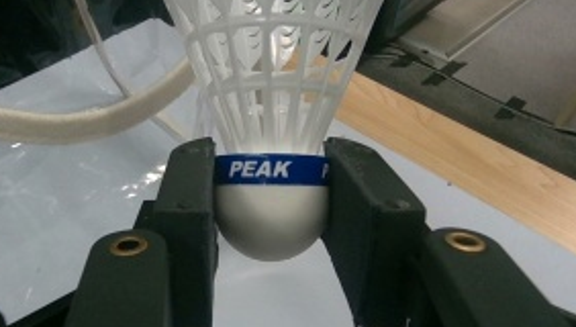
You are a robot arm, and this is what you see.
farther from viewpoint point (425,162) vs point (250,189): point (425,162)
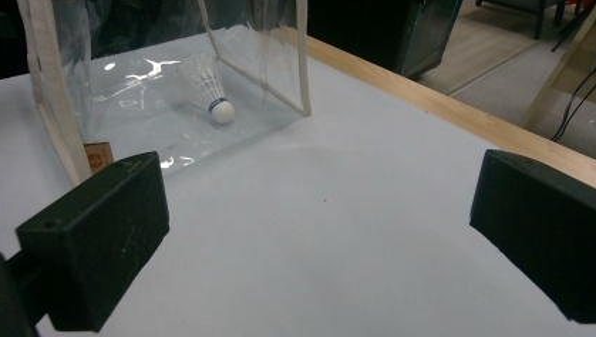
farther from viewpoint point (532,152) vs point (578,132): point (578,132)
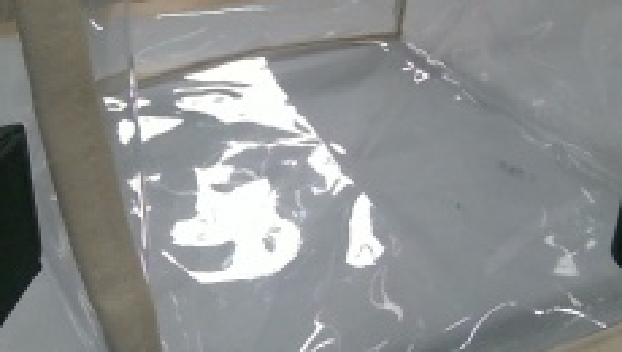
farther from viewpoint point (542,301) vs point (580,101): point (580,101)
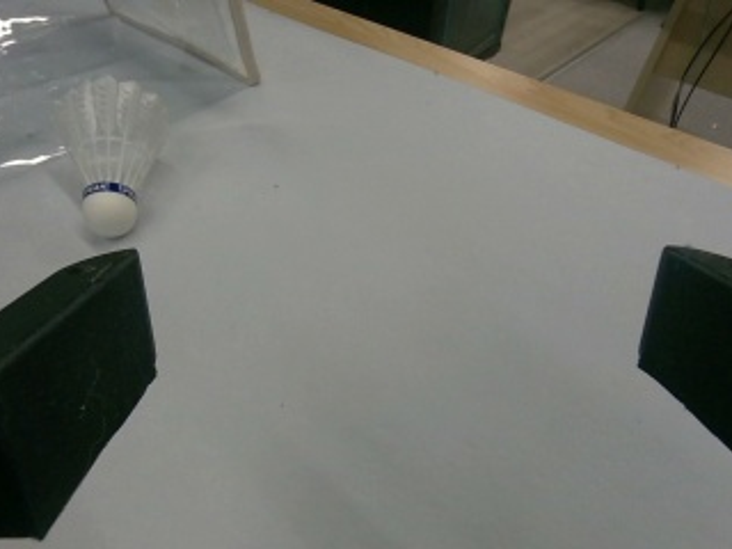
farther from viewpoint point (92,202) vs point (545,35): point (545,35)
